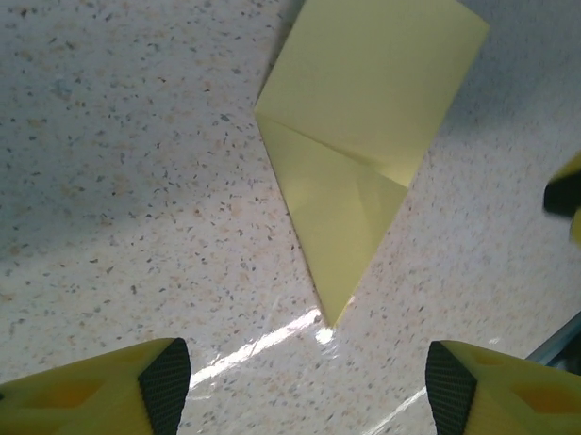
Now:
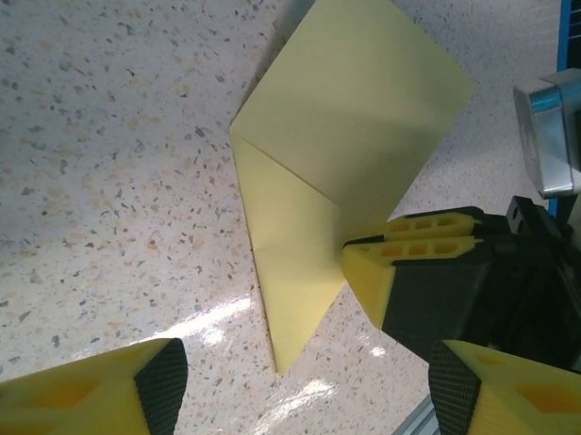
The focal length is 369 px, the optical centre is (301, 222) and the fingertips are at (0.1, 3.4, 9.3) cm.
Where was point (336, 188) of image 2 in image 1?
[360, 147]
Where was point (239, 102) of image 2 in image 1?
[256, 87]
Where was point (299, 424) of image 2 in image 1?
[361, 377]
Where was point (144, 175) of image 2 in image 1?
[183, 158]
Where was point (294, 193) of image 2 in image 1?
[320, 158]
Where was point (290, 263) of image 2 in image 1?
[324, 222]
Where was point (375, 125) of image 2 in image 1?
[392, 84]
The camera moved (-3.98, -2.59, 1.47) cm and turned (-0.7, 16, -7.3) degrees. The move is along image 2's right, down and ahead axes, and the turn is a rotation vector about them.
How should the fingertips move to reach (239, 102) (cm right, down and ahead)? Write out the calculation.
Same point in image 1: (256, 87)
Lens distortion: small
With the camera's turn undone = (256, 87) rotated by (0.7, -16, 7.3) degrees = (165, 60)
Shift in x = 165 - 239 = -74 px
Pixels from centre = 165 - 301 = -136 px
Depth = (focal length × move right - pixels from centre × move ahead) / shift = (369 × (-3.98) - (-136) × 1.47) / (-74) = (-1468.62 - (-199.92)) / (-74) = -1268.7 / (-74) = 17.1 cm
Right of the camera = (x - centre x) × depth / focal length = (239 - 301) × 17.1 / 369 = -2.9 cm
Down from the camera = (y - centre y) × depth / focal length = (102 - 222) × 17.1 / 369 = -5.6 cm
From the fingertips = (right, down, depth) - fingertips = (-2.9, -5.6, 17.1) - (0.1, 3.4, 9.3) = (-3.0, -9.0, 7.8) cm
Between the fingers? no
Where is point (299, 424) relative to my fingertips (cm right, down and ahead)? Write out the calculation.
Same point in image 1: (361, 377)
Lens distortion: small
With the camera's turn undone = (361, 377) rotated by (0.7, -16, 7.3) degrees = (238, 372)
Shift in x = 238 - 299 = -61 px
Pixels from centre = 238 - 301 = -63 px
Depth = (focal length × move right - pixels from centre × move ahead) / shift = (369 × (-3.98) - (-63) × 1.47) / (-61) = (-1468.62 - (-92.61)) / (-61) = -1376.01 / (-61) = 22.6 cm
Right of the camera = (x - centre x) × depth / focal length = (299 - 301) × 22.6 / 369 = -0.1 cm
Down from the camera = (y - centre y) × depth / focal length = (424 - 222) × 22.6 / 369 = 12.4 cm
From the fingertips = (right, down, depth) - fingertips = (-0.1, 12.4, 22.6) - (0.1, 3.4, 9.3) = (-0.2, 9.0, 13.3) cm
Between the fingers? no
